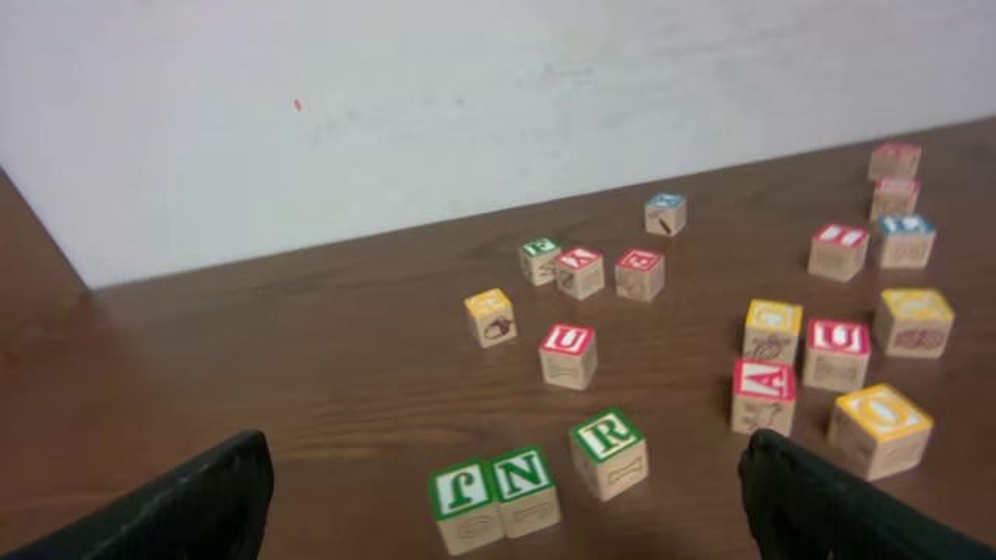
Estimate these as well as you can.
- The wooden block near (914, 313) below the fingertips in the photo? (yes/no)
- No.
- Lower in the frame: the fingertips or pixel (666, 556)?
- Pixel (666, 556).
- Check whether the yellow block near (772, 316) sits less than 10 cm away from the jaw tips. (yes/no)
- No.
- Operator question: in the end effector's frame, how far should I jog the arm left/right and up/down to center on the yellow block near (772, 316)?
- 17.4 cm to the right, then 9.0 cm down.
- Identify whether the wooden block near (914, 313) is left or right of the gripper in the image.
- Right.
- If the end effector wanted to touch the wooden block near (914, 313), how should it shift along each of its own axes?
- 24.9 cm to the right, then 7.8 cm down, then 19.2 cm forward.
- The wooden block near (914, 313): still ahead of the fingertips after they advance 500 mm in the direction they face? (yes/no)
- No.
